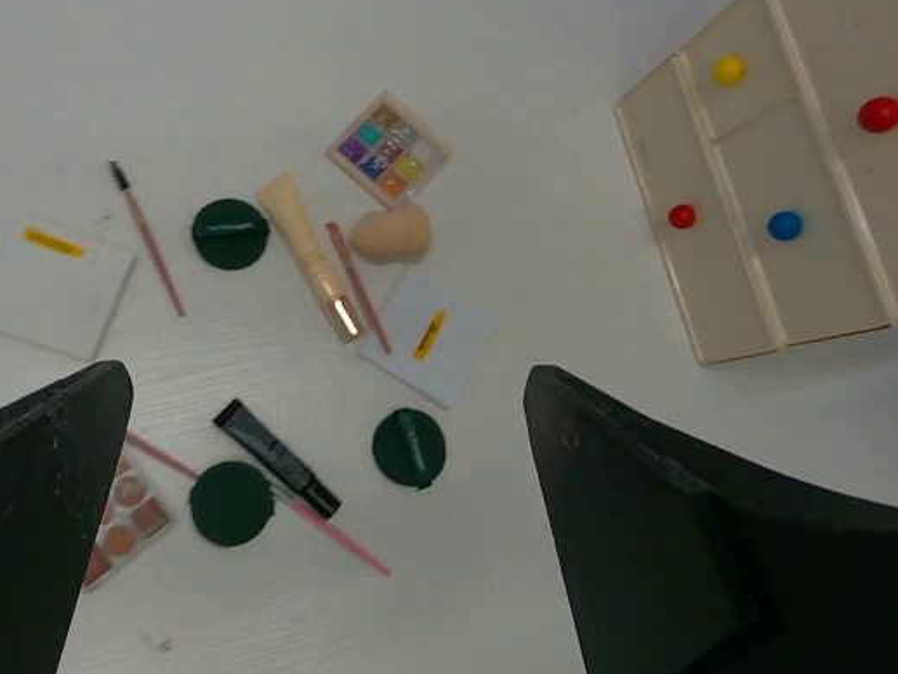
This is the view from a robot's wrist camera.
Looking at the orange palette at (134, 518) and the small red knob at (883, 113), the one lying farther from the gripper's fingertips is the small red knob.
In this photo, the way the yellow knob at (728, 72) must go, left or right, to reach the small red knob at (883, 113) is right.
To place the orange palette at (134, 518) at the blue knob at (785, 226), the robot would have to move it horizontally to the right in the image.
